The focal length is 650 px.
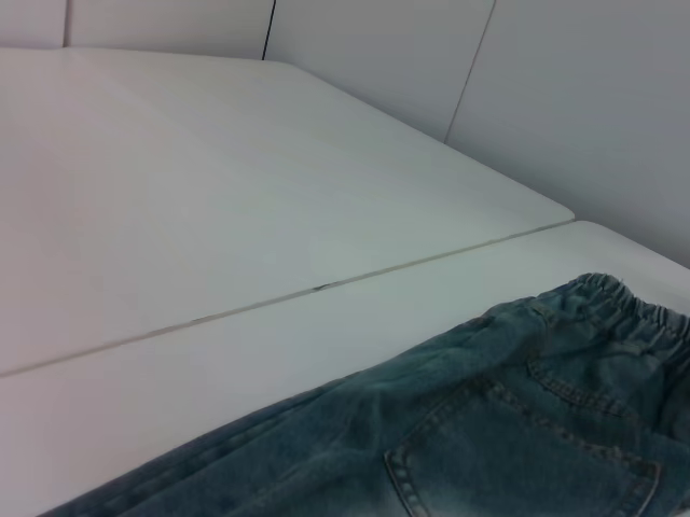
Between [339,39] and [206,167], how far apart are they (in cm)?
50.8

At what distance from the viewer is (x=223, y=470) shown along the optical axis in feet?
0.94

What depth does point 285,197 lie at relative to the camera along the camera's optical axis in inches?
24.60

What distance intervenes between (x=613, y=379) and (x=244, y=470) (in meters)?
0.27

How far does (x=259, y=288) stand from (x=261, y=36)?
2.444ft

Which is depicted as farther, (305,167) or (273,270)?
(305,167)

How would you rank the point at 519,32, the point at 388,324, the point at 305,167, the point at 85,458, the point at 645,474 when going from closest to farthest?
the point at 85,458, the point at 645,474, the point at 388,324, the point at 305,167, the point at 519,32

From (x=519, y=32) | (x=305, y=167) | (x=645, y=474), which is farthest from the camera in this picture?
(x=519, y=32)

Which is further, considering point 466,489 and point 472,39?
point 472,39

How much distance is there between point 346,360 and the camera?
0.42 meters

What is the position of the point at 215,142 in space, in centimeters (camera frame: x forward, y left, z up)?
(70.5, 13.1, 12.8)

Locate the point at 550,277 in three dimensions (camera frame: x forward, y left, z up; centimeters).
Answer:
(62.4, -20.1, -1.5)

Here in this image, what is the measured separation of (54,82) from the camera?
2.429 feet

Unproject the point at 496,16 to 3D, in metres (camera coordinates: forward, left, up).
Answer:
(0.884, -0.212, 0.327)

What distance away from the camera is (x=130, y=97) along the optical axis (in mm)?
763

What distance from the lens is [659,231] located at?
2.617ft

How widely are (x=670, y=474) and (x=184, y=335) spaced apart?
28.9 centimetres

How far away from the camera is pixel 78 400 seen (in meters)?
0.33

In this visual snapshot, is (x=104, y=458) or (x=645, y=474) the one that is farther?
(x=645, y=474)

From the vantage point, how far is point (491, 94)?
909 mm

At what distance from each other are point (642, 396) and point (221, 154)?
0.45 metres

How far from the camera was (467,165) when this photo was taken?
2.898 feet

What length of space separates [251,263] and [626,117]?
0.54 meters
